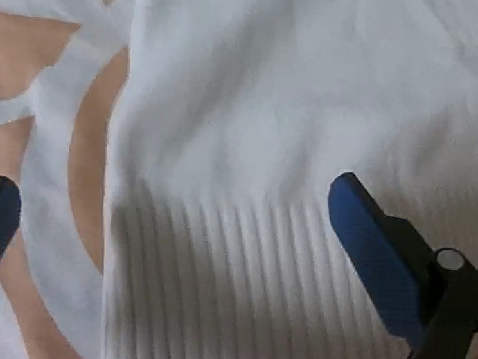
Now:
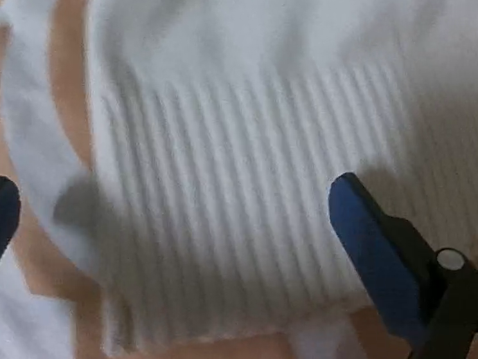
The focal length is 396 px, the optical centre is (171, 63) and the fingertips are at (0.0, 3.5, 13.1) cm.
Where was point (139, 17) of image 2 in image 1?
[159, 133]
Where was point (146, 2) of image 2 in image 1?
[168, 118]
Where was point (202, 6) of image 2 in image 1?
[218, 129]
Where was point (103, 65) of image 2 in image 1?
[121, 177]
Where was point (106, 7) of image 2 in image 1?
[129, 118]
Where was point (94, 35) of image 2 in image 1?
[115, 145]
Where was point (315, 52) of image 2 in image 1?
[318, 183]
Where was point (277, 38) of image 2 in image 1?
[284, 168]
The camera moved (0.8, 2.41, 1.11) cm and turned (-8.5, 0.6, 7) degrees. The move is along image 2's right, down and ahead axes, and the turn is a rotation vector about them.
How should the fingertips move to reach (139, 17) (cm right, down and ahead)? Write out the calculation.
Match in image 1: (159, 133)
Lens distortion: small
With the camera's turn undone = (159, 133) rotated by (8.5, -0.6, -7) degrees = (160, 75)
Disparity in y = 75 − 17 = 58 px
Pixels from centre = 75 − 63 = 12 px
Depth = (focal length × move down − pixels from centre × move ahead) ÷ disparity = (396 × 2.41 − 12 × 1.11) ÷ 58 = (954.36 − 13.32) ÷ 58 = 941.04 ÷ 58 = 16.2 cm
Right of the camera = (x − centre x) × depth ÷ focal length = (139 − 171) × 16.2 ÷ 396 = -1.3 cm
Down from the camera = (y − centre y) × depth ÷ focal length = (17 − 63) × 16.2 ÷ 396 = -1.9 cm
From the fingertips = (right, down, depth) − fingertips = (-1.3, -1.9, 16.2) − (0.0, 3.5, 13.1) = (-1.3, -5.4, 3.1) cm
Between the fingers? no
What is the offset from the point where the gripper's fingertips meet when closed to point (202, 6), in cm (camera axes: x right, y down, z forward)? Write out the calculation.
Match in image 1: (218, 129)
Lens distortion: small
With the camera's turn undone = (218, 129) rotated by (8.5, -0.6, -7) degrees = (217, 64)
Disparity in y = 64 − 6 = 58 px
Pixels from centre = 64 − 63 = 1 px
Depth = (focal length × move down − pixels from centre × move ahead) ÷ disparity = (396 × 2.41 − 1 × 1.11) ÷ 58 = (954.36 − 1.11) ÷ 58 = 953.25 ÷ 58 = 16.4 cm
Right of the camera = (x − centre x) × depth ÷ focal length = (202 − 171) × 16.4 ÷ 396 = 1.3 cm
Down from the camera = (y − centre y) × depth ÷ focal length = (6 − 63) × 16.4 ÷ 396 = -2.4 cm
From the fingertips = (right, down, depth) − fingertips = (1.3, -2.4, 16.4) − (0.0, 3.5, 13.1) = (1.3, -5.9, 3.3) cm
Between the fingers? no
